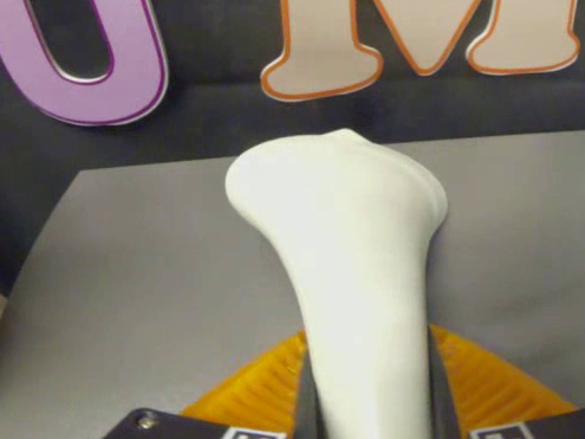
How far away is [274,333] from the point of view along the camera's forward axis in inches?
6.86

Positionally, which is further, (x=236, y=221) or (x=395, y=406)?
(x=236, y=221)

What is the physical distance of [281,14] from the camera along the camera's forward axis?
30.5 cm

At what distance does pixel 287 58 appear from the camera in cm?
34.3

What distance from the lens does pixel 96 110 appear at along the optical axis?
41.4cm

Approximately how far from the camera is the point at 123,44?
0.34 meters

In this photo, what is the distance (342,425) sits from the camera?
0.10 metres

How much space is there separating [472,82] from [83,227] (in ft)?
1.31

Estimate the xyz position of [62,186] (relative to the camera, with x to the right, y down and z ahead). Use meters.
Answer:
(-0.374, -0.046, 0.538)

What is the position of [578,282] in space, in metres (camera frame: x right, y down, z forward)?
(0.142, 0.042, 0.156)

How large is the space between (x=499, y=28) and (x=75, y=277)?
17.23 inches

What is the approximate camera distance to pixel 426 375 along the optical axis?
0.11 meters

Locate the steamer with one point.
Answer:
(355, 271)

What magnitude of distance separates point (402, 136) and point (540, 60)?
7.55 inches

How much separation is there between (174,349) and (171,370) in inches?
0.51

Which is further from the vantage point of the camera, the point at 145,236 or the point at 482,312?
the point at 145,236

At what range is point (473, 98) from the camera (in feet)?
1.23

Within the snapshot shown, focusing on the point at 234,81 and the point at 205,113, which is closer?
the point at 234,81
